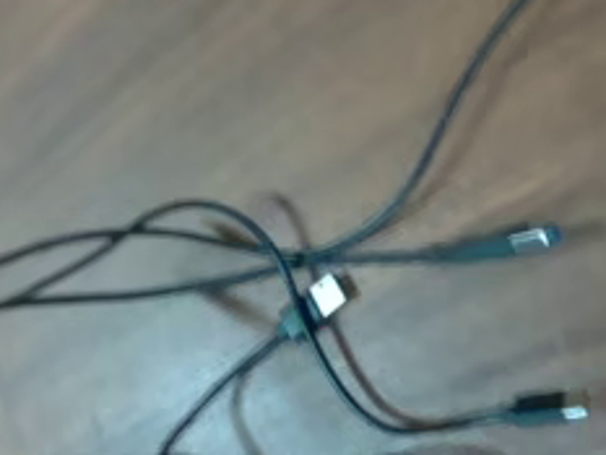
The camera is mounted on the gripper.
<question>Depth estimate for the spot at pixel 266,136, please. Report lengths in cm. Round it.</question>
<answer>36 centimetres.</answer>
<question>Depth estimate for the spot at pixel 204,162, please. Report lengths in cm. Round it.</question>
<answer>38 centimetres.</answer>
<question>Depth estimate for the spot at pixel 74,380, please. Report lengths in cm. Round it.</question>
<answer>41 centimetres.</answer>
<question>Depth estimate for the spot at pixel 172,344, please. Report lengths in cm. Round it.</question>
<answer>38 centimetres.</answer>
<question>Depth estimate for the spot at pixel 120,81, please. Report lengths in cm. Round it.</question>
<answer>42 centimetres.</answer>
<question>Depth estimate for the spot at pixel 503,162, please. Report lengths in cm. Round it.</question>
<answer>30 centimetres.</answer>
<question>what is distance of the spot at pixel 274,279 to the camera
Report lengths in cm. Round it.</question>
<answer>35 centimetres.</answer>
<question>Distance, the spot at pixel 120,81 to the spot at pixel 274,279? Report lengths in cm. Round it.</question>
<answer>14 centimetres.</answer>
